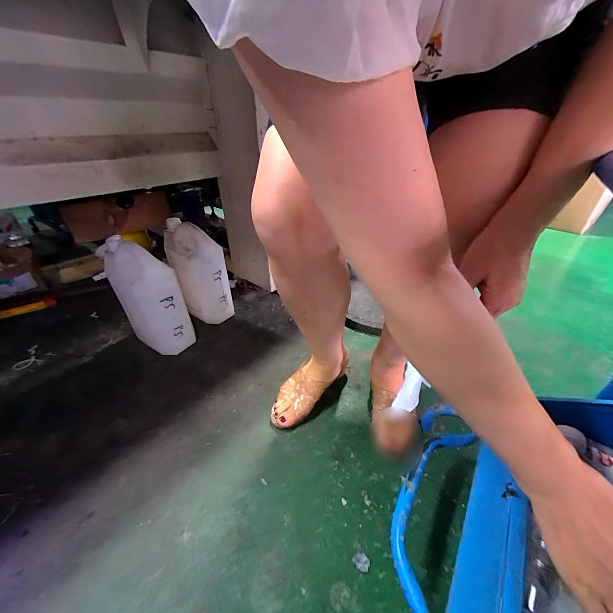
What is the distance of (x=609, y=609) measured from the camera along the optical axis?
202 millimetres

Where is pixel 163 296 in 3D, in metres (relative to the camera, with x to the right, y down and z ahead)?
(-0.344, -0.025, 0.654)

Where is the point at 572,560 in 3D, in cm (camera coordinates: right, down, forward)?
(21.0, 20.0, 21.4)

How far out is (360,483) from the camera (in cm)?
47.8

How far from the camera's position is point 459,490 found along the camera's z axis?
478 mm

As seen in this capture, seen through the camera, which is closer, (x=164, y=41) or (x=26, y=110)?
(x=26, y=110)

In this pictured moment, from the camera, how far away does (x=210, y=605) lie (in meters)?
0.358

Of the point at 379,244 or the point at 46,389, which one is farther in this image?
the point at 46,389

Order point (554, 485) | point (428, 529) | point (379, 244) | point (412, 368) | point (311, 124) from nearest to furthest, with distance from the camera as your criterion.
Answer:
1. point (311, 124)
2. point (379, 244)
3. point (554, 485)
4. point (412, 368)
5. point (428, 529)

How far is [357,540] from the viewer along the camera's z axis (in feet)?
1.350

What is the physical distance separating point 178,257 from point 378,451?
0.690 m

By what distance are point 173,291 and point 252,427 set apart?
377 mm

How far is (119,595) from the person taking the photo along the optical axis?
36.8 centimetres

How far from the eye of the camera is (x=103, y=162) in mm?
561

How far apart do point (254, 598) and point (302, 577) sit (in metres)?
0.067

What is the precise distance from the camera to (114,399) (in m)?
0.622

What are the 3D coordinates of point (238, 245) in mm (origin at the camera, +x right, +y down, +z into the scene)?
(-223, -201, 893)

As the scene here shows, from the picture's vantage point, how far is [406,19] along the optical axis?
0.426ft

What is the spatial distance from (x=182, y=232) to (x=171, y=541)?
67.9cm

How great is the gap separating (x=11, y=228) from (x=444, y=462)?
2.210 meters

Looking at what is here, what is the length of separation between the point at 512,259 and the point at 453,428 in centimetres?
44.6

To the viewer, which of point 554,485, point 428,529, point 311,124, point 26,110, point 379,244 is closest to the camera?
point 311,124

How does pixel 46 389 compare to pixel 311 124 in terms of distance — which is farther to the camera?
pixel 46 389
